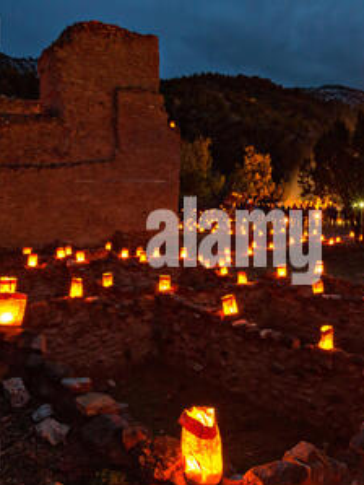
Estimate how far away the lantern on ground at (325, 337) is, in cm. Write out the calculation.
Endpoints: (326, 325), (325, 350)
Actual size ≈ 36.5 cm
Apparent size = √((326 − 325)² + (350 − 325)²) = 25 px
Focal length ≈ 410 px
Distance from the camera = focal length × actual size ÷ apparent size = 410 × 36.5 ÷ 25 = 598.6 cm
